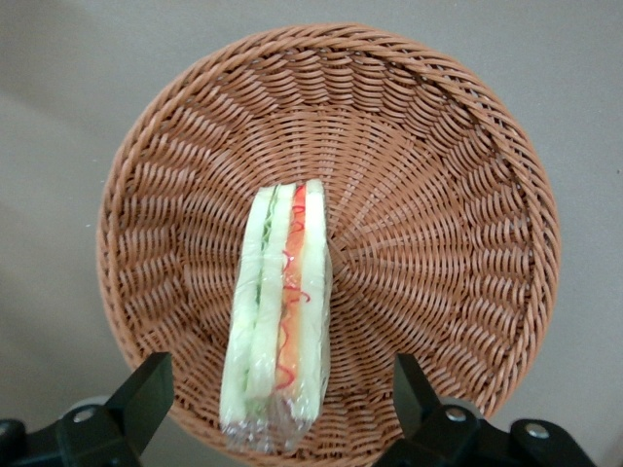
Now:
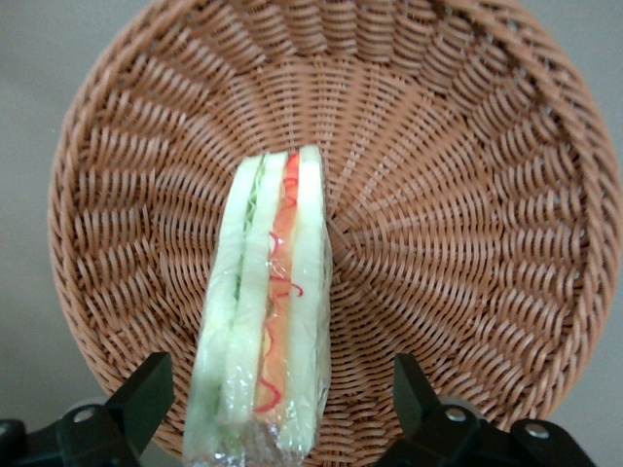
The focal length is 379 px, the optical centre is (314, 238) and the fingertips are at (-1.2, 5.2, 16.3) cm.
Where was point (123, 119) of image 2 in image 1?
[161, 155]
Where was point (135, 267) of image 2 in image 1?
[164, 277]
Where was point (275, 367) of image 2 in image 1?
[289, 356]
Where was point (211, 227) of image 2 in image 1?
[229, 244]
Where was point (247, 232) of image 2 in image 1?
[265, 250]
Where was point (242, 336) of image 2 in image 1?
[265, 331]
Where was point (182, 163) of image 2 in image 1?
[206, 190]
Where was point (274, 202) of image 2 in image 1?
[285, 226]
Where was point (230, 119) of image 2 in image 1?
[247, 155]
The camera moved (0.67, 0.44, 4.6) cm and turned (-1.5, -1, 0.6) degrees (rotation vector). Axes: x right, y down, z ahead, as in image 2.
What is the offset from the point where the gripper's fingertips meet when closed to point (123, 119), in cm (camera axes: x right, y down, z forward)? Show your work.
Match in image 1: (161, 155)
Lens distortion: small
Corrected for the turn = (161, 155) rotated by (1.5, 1, -0.6) degrees = (167, 147)
Parallax in x = 167 − 123 = 44 px
Pixels from centre = 167 − 314 = -147 px
Depth = (focal length × move right − pixels from centre × move ahead) / parallax = (379 × 0.67 − (-147) × 4.6) / 44 = (253.93 − (-676.2)) / 44 = 930.13 / 44 = 21.1 cm
Right of the camera = (x − centre x) × depth / focal length = (123 − 314) × 21.1 / 379 = -10.6 cm
Down from the camera = (y − centre y) × depth / focal length = (119 − 238) × 21.1 / 379 = -6.6 cm
Offset = (right, down, depth) − fingertips = (-10.6, -6.6, 21.1) − (-1.2, 5.2, 16.3) = (-9.4, -11.8, 4.8) cm
Is that point where the fingertips would close? no
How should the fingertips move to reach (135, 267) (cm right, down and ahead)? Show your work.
Match in image 1: (164, 277)
Lens distortion: small
Corrected for the turn = (164, 277) rotated by (1.5, 1, -0.6) degrees = (172, 268)
Parallax in x = 172 − 135 = 37 px
Pixels from centre = 172 − 314 = -142 px
Depth = (focal length × move right − pixels from centre × move ahead) / parallax = (379 × 0.67 − (-142) × 4.6) / 37 = (253.93 − (-653.2)) / 37 = 907.13 / 37 = 24.5 cm
Right of the camera = (x − centre x) × depth / focal length = (135 − 314) × 24.5 / 379 = -11.6 cm
Down from the camera = (y − centre y) × depth / focal length = (267 − 238) × 24.5 / 379 = 1.9 cm
Offset = (right, down, depth) − fingertips = (-11.6, 1.9, 24.5) − (-1.2, 5.2, 16.3) = (-10.4, -3.3, 8.2) cm
Is that point where the fingertips would close? no
